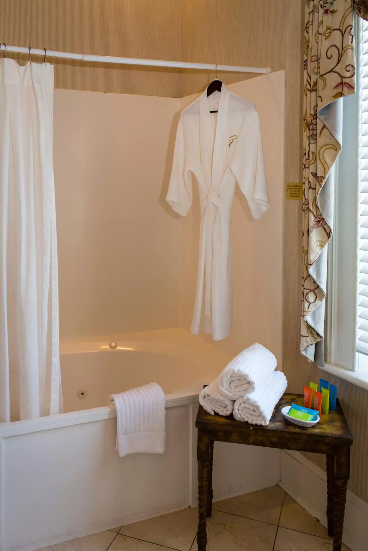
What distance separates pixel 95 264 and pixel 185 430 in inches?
53.0

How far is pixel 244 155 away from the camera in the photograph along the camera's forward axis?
2.22 meters

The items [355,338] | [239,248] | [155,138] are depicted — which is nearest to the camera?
[355,338]

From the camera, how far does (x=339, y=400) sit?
193 centimetres

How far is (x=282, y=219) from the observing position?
225 centimetres

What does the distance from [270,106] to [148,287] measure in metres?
1.47

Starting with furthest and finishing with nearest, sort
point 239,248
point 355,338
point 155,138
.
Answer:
point 155,138 > point 239,248 > point 355,338

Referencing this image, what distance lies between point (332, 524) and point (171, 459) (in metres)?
0.73

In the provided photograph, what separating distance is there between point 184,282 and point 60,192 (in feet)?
3.35

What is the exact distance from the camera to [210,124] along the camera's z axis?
2318 millimetres

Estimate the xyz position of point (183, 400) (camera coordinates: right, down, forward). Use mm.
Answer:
(-1, 562, 2092)

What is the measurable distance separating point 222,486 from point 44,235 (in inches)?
55.8

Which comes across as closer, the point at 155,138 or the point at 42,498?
the point at 42,498

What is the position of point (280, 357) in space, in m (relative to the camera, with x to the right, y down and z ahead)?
(0.47, 0.41, 2.29)

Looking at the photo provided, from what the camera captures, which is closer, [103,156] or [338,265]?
[338,265]

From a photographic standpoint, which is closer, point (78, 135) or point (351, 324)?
point (351, 324)

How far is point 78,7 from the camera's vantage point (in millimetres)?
2871

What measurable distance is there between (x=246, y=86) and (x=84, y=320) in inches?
67.9

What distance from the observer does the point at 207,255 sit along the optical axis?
7.69ft

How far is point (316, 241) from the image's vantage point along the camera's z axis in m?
1.81

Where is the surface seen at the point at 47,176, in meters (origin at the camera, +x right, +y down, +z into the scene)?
(-0.56, -0.40, 1.91)

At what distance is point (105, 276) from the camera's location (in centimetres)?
308

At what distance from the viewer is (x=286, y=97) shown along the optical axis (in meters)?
2.18
